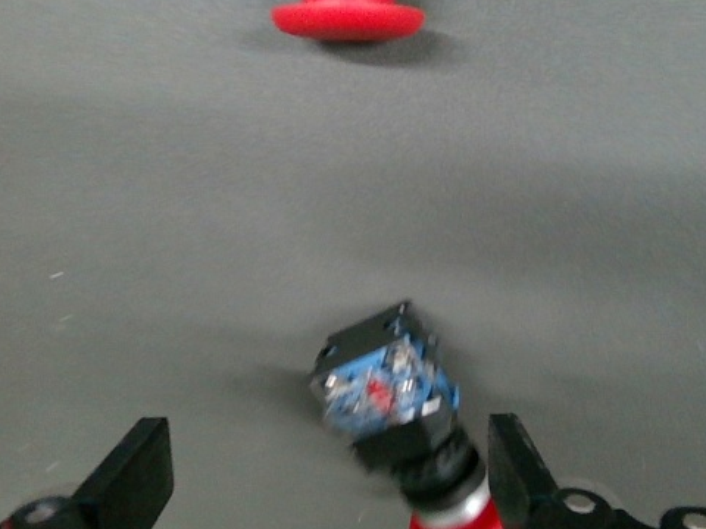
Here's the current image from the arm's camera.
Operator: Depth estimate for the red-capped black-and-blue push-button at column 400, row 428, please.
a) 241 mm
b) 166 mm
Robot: b)
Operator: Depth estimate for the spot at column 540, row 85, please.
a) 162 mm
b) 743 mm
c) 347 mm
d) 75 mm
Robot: a)
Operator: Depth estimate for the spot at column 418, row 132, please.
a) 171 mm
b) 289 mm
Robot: a)
